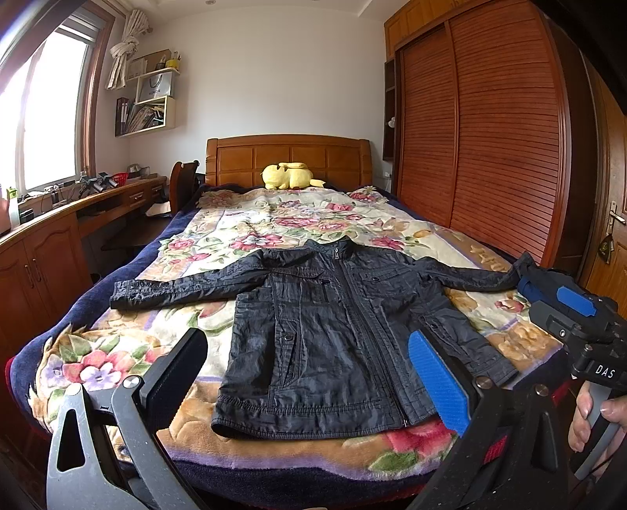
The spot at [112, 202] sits 110.4 centimeters from the camera.
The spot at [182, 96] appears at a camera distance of 151.0 centimeters.
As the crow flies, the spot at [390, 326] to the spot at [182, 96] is 228.6 centimeters.
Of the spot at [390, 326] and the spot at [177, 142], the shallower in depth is the spot at [390, 326].
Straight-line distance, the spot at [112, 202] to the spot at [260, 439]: 157.7 centimeters.
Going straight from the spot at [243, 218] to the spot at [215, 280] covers 70.9 centimeters.
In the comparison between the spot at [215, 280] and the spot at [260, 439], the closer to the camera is the spot at [260, 439].
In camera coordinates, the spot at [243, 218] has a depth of 121.7 centimeters.
